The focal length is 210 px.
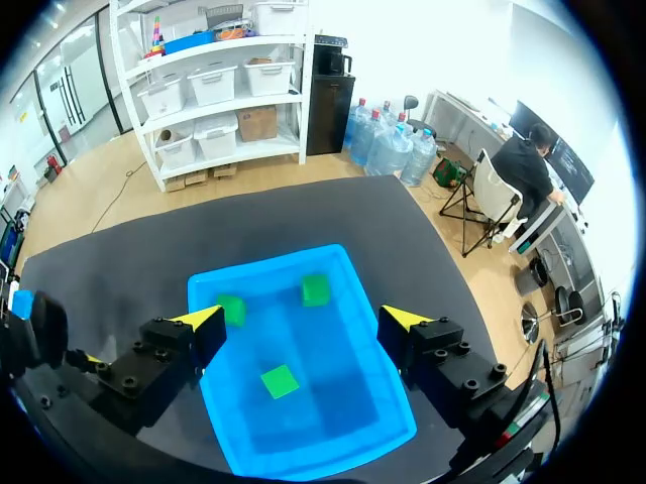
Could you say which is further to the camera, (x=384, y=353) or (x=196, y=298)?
(x=196, y=298)

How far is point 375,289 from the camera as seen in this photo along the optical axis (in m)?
0.278

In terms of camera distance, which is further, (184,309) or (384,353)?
(184,309)

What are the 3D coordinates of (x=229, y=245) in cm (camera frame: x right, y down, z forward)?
(-12.0, 1.5, 30.4)

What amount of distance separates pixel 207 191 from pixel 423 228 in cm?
142.4

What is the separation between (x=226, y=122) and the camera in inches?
47.84

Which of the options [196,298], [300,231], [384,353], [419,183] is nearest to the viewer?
[384,353]

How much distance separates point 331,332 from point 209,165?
1454 millimetres

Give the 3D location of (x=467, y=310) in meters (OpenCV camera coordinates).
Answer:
(0.255, 0.121, 0.261)

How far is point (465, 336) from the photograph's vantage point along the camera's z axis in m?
0.236

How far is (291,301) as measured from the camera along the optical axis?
256 mm

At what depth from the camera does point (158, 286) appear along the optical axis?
251 millimetres

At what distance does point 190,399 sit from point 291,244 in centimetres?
26.3

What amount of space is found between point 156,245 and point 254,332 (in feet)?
0.731

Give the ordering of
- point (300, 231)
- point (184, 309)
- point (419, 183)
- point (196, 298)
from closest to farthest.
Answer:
point (196, 298)
point (184, 309)
point (300, 231)
point (419, 183)

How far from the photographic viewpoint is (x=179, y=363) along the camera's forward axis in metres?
0.063

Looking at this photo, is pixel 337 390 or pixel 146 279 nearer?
pixel 337 390

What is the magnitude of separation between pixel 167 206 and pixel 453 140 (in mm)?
3017

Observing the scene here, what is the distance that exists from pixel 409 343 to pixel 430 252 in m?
0.286

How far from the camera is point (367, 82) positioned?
141.6cm

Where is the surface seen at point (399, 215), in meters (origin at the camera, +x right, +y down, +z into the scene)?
(0.162, -0.037, 0.364)

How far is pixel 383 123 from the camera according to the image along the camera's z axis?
1.328m

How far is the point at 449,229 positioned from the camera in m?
1.304
